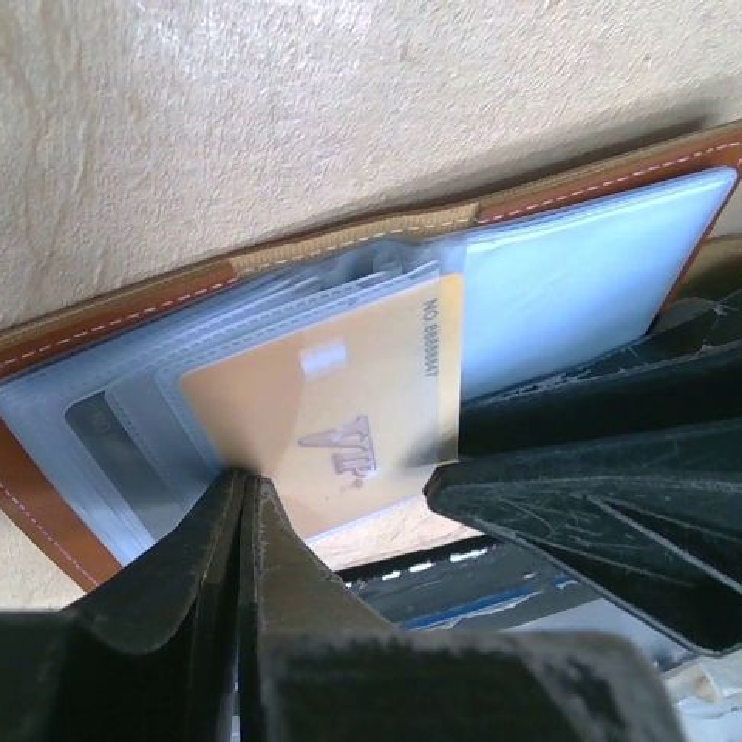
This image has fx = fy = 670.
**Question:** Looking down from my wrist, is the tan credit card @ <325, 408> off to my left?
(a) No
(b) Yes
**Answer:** (a) No

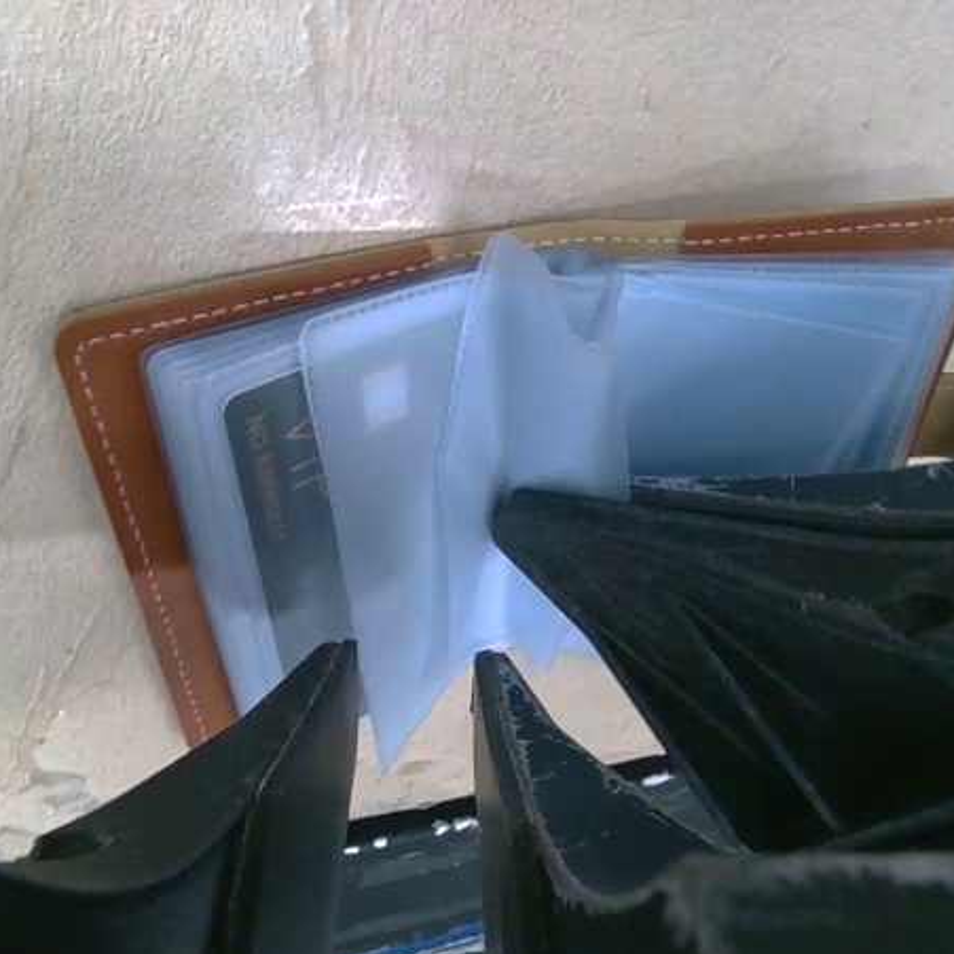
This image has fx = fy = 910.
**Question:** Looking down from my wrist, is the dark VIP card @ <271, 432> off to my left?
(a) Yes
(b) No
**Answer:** (a) Yes

